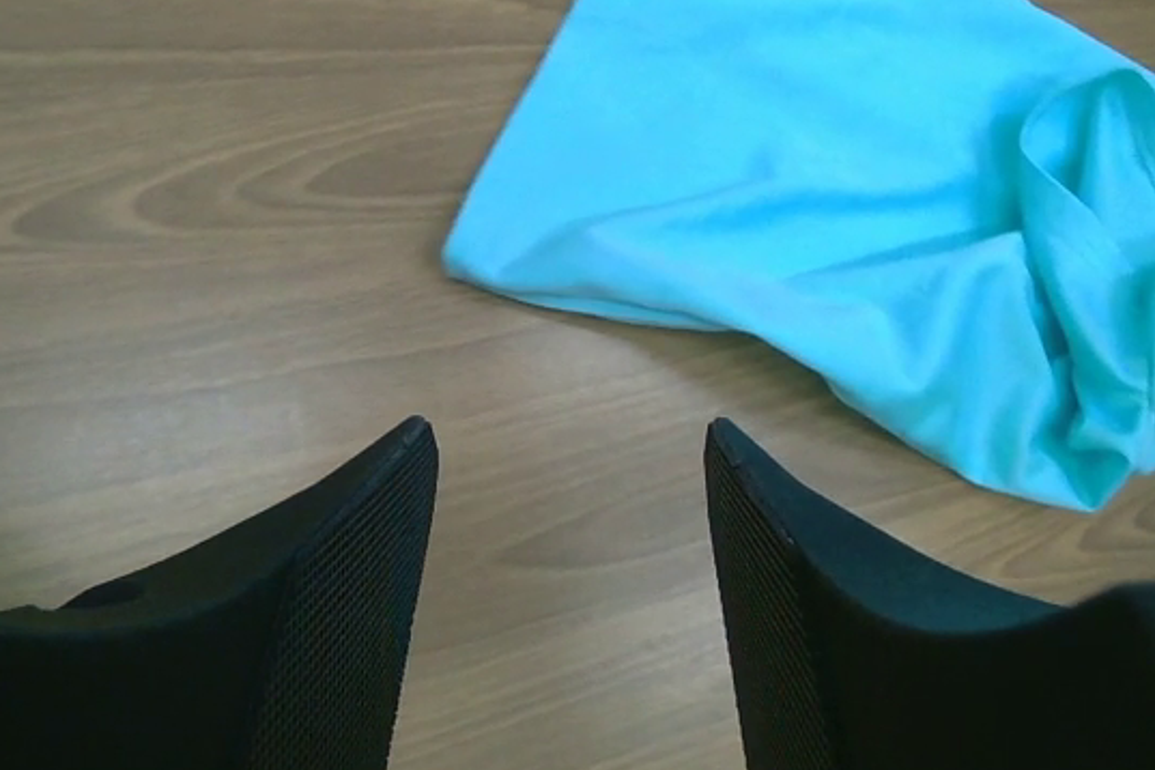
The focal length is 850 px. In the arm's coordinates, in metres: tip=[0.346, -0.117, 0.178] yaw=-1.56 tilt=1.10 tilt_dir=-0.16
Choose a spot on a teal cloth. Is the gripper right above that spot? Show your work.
Teal cloth: at (799, 127)
Going straight down, the gripper lands at: (447, 469)
Gap right in the image ≈ 0.146 m
Gap up in the image ≈ 0.146 m
Image right, in the arm's axes = (cos(yaw), sin(yaw)) = (cos(-1.56), sin(-1.56)) = (0.011, -1.000)
Image up, in the arm's axes = (-sin(yaw), cos(yaw)) = (1.000, 0.011)
Move = gap right * image right + gap up * image up = 0.146 * (0.011, -1.000) + 0.146 * (1.000, 0.011) = (0.148, -0.144) m
Goal = tip + move = (0.346, -0.117) + (0.148, -0.144) = (0.494, -0.261) m
Distance to move = sqrt(0.148^2 + (-0.144)^2) = 0.206 m
Lined up (within 0.02 m)? 0.206 >= 0.02, so no
